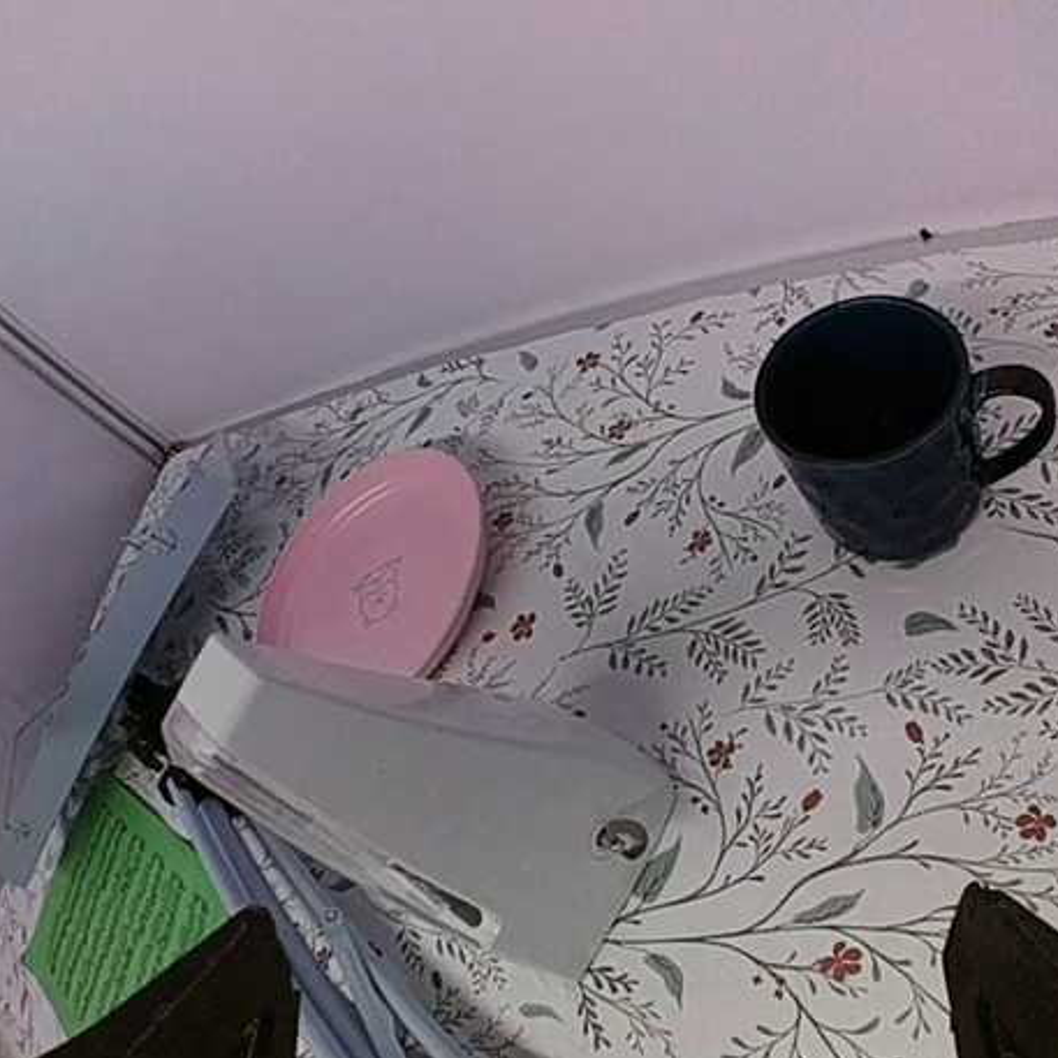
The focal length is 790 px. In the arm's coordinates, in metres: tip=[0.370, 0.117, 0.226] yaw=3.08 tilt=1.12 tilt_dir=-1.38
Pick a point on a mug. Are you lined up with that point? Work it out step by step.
Mug: at (869, 399)
Going straight down, the gripper lands at: (893, 987)
Offset right in the image ≈ 0.042 m (as if seen from straight overhead; perspective puts the point's pixel left of the landing spot)
Offset up in the image ≈ 0.240 m
Image right, in the arm's axes = (cos(yaw), sin(yaw)) = (cos(3.08), sin(3.08)) = (-0.998, 0.062)
Image up, in the arm's axes = (-sin(yaw), cos(yaw)) = (-0.062, -0.998)
Move = offset right × image right + offset up × image up = 0.042 × (-0.998, 0.062) + 0.240 × (-0.062, -0.998) = (-0.057, -0.237) m
Target = tip + move = (0.370, 0.117) + (-0.057, -0.237) = (0.313, -0.120) m
Distance to move = √((-0.057)² + (-0.237)²) = 0.244 m
Lined up (within 0.02 m)? 0.244 ≥ 0.02, so no
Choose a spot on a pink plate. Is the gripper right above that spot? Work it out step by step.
Pink plate: at (373, 579)
Going straight down, the gripper lands at: (893, 987)
Offset right in the image ≈ -0.288 m
Offset up in the image ≈ 0.269 m
Image right, in the arm's axes = (cos(yaw), sin(yaw)) = (cos(3.08), sin(3.08)) = (-0.998, 0.062)
Image up, in the arm's axes = (-sin(yaw), cos(yaw)) = (-0.062, -0.998)
Move = offset right × image right + offset up × image up = -0.288 × (-0.998, 0.062) + 0.269 × (-0.062, -0.998) = (0.271, -0.286) m
Target = tip + move = (0.370, 0.117) + (0.271, -0.286) = (0.641, -0.169) m
Distance to move = √(0.271² + (-0.286)²) = 0.394 m
Lined up (within 0.02 m)? 0.394 ≥ 0.02, so no
